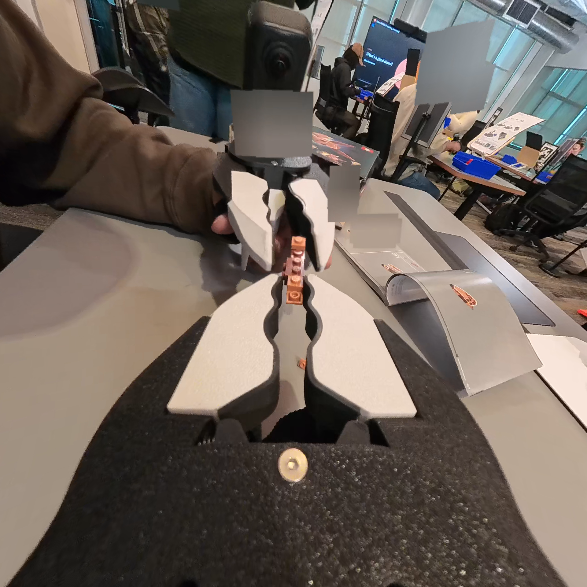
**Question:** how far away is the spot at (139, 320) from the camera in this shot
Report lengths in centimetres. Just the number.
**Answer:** 21.1

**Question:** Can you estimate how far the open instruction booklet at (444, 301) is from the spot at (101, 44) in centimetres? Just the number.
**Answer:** 455.8

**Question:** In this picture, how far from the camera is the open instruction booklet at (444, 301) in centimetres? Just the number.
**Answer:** 26.1

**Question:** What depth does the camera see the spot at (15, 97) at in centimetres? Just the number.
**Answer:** 21.6

